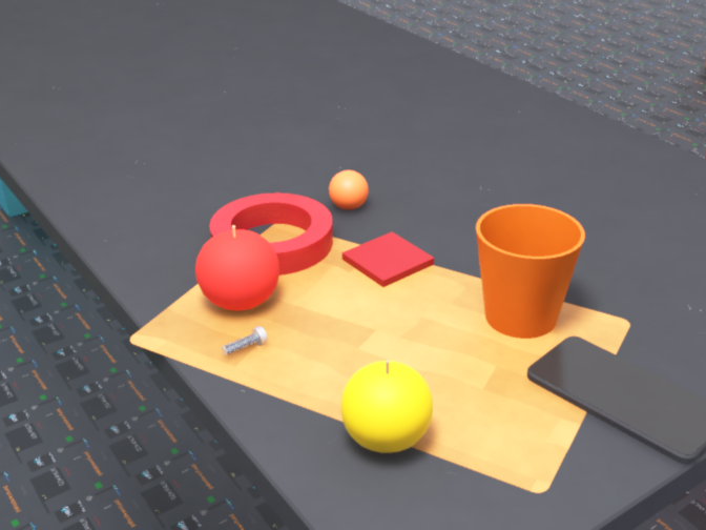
further back: point (415,425) or the ball near (348,189): The ball near (348,189)
point (349,401) distance from lens: 61.4 cm
direct distance the ball near (348,189)–the bolt near (247,341): 23.5 cm
measured depth of point (375,409): 60.1 cm
